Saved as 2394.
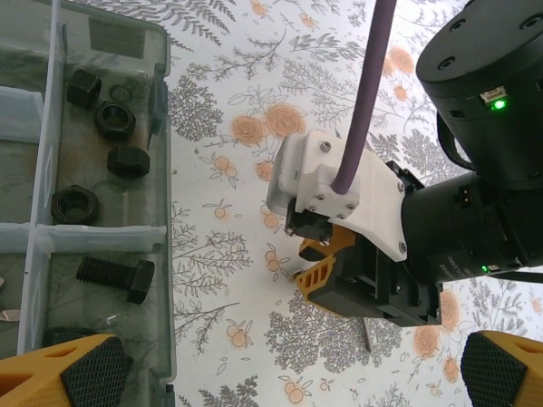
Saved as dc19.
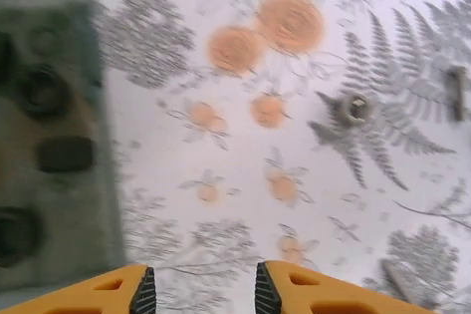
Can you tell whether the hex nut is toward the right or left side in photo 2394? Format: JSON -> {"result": "left"}
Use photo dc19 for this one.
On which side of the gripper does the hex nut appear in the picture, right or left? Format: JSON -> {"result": "left"}
